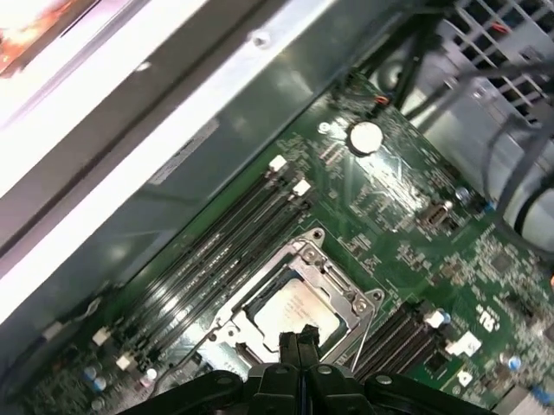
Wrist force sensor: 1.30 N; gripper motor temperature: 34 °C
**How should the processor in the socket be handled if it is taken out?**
Hold it gently by its edges.

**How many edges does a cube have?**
A cube has twelve edges.

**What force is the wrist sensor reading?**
The wrist force sensor reads 1.30 N.

**From where this photo was taken, how far away is the cpu seen at (293, 309), in cm?**
21.5 centimeters

**How far is the cpu seen at (293, 309) away from point (551, 262), in cm?**
17.0 centimeters

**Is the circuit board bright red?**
No, the circuit board is green.

**how far is point (267, 56) from point (180, 383) in real life
Answer in cm.**
21.3 centimeters

**Tell me the distance from the viewpoint to point (180, 383). Answer in cm.**
21.9 centimeters

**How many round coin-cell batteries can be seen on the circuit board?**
There is one coin-cell battery on the board.

